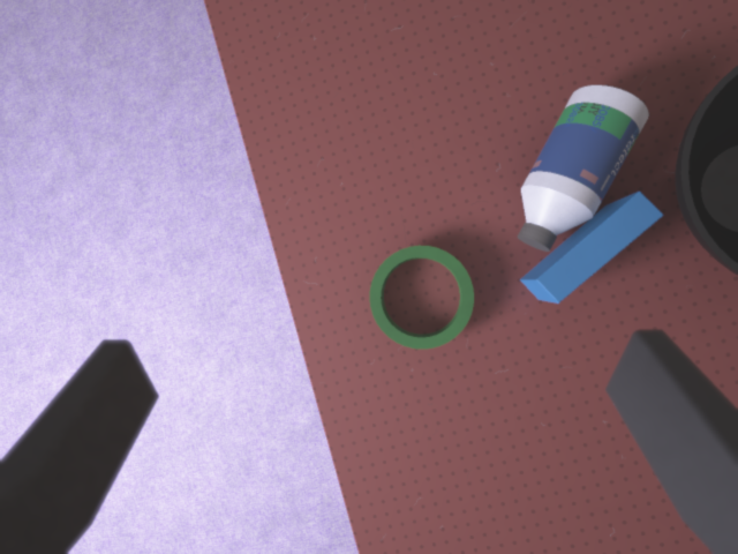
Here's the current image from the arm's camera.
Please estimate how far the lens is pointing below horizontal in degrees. 81
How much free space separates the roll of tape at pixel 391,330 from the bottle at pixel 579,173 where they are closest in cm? 5.4
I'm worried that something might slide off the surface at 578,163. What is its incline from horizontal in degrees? 9
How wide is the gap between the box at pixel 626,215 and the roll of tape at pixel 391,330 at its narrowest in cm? 4.7
